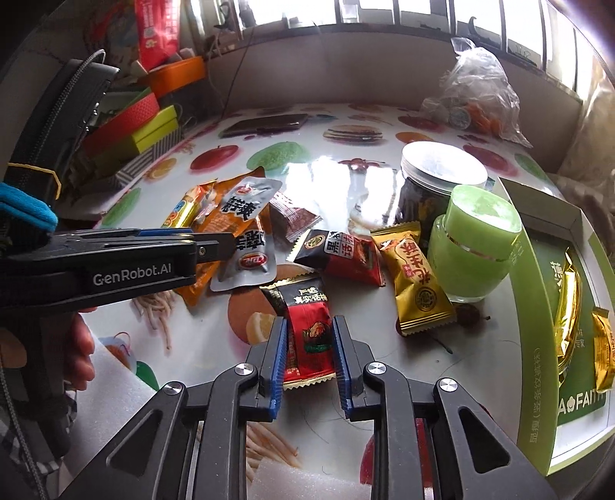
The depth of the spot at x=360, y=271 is 15 centimeters.
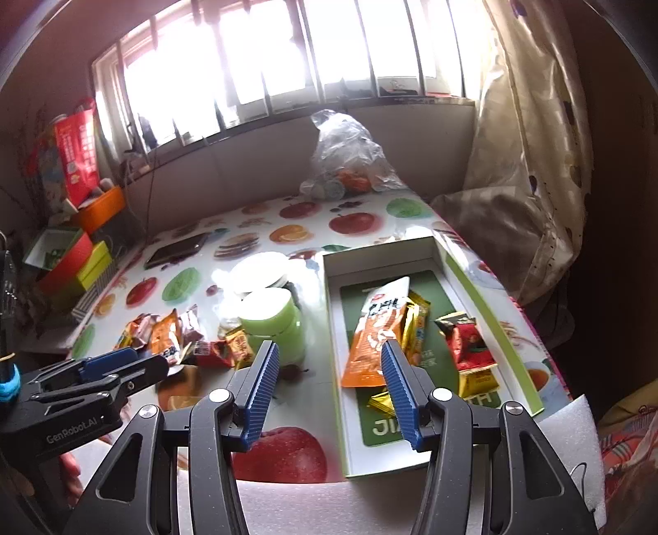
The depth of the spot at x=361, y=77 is 54 centimeters.
